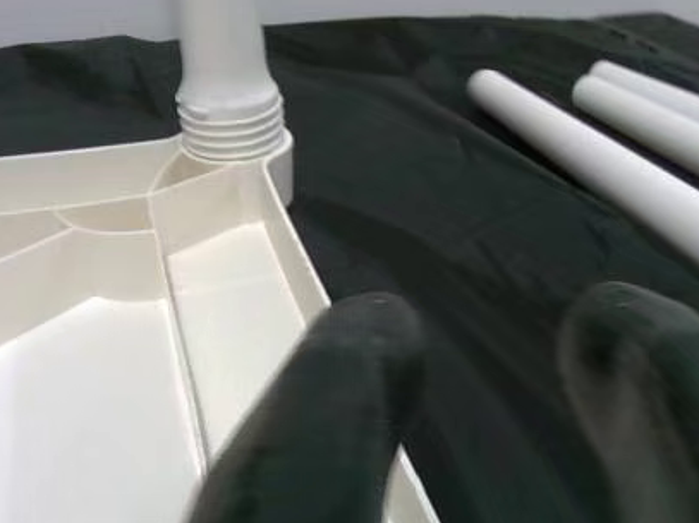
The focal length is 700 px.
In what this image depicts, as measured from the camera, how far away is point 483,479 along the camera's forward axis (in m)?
0.236

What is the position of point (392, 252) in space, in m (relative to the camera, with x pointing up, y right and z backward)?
(0.004, 0.022, -0.346)

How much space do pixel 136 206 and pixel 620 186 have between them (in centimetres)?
26.1

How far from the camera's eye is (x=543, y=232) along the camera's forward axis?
369mm

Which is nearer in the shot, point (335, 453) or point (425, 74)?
point (335, 453)

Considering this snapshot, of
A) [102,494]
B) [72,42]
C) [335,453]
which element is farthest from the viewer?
[72,42]

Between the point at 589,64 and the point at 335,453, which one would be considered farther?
the point at 589,64

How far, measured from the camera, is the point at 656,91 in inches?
19.19

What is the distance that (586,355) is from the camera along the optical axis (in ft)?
0.283

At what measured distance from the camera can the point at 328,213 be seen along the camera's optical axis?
37.8 centimetres

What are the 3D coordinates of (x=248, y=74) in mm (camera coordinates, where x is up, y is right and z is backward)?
(82, -44, -320)

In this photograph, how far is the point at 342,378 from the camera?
0.233 feet

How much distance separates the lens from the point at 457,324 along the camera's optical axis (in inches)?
12.02

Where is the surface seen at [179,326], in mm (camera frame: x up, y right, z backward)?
(-27, -68, -293)

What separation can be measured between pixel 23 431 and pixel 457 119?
0.336 metres

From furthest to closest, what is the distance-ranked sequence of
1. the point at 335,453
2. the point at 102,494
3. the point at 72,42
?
the point at 72,42 > the point at 102,494 > the point at 335,453

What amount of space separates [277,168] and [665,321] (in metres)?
0.285

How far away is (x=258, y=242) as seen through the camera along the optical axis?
1.104 feet

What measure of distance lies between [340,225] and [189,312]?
100 millimetres

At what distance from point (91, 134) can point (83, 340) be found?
17.7 centimetres

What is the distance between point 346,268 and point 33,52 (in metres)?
0.325

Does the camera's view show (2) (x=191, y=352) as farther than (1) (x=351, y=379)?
Yes

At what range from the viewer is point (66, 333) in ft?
0.974
